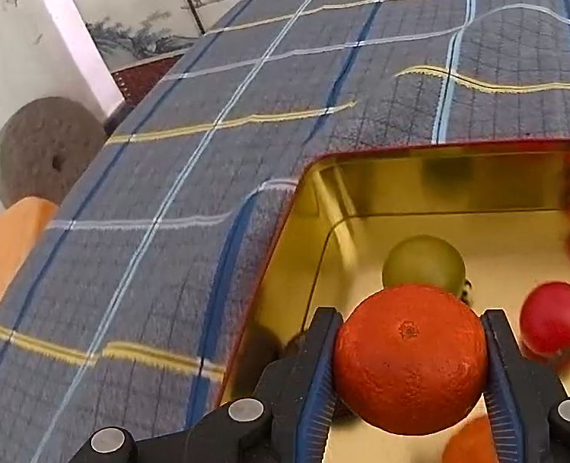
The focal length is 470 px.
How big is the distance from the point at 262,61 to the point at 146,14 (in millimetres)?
1144

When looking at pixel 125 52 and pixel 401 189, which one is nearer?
pixel 401 189

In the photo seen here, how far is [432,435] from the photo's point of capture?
0.17 metres

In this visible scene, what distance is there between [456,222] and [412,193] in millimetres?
29

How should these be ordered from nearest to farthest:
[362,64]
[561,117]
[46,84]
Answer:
[561,117]
[362,64]
[46,84]

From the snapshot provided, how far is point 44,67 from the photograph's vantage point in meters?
1.46

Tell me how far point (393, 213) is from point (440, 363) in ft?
0.53

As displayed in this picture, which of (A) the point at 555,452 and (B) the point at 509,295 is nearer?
(A) the point at 555,452

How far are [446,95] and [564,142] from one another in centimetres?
12.7

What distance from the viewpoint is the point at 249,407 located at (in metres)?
0.08

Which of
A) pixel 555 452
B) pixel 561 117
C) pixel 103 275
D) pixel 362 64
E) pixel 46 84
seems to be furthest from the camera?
pixel 46 84

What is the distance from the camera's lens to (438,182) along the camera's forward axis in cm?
22.0

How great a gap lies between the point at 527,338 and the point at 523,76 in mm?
211

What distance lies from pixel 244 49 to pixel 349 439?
0.42 meters

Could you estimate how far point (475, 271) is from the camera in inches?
8.37

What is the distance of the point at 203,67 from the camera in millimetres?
495

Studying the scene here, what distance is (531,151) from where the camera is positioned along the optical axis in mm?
188

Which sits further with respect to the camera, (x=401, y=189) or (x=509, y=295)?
(x=401, y=189)

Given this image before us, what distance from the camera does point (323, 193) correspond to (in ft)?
0.77

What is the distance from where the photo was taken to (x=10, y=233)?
0.77 metres

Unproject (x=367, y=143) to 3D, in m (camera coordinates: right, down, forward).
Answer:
(0.049, -0.054, 0.279)

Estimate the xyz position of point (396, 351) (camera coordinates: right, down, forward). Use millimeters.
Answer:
(22, 25, 93)

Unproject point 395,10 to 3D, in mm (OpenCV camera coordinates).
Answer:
(106, -231, 439)
